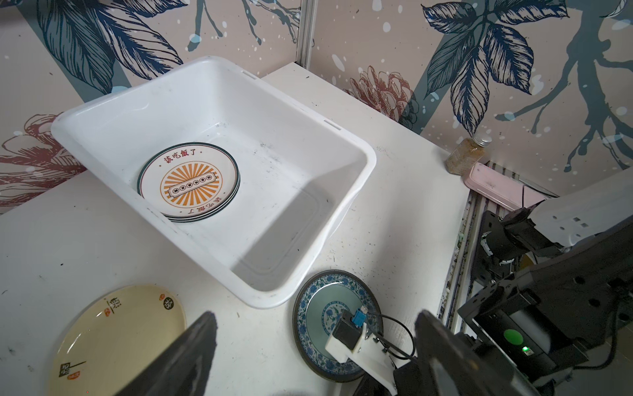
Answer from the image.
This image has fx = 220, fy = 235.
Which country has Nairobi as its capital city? Kenya
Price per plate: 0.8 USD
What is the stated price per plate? 0.8 USD
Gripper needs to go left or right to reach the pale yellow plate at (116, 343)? Left
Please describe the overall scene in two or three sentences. A white rectangular tub containing round plates with an orange sunburst design stands on a white surface. A pale yellow plate and a blue patterned plate lie outside the tub, and robotic equipment is visible at the lower right. The walls behind are covered with paper bearing a leaf and branch pattern.
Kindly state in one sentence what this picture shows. The picture shows plates in and around a white tub on a white surface, with robotic equipment nearby and botanical wallpaper behind.
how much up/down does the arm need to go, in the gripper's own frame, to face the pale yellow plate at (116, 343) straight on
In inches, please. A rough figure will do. 9 in down
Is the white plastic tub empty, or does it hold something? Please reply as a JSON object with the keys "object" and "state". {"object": "white plastic tub", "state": "holds something"}
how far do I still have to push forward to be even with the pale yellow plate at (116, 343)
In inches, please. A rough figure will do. 5 in
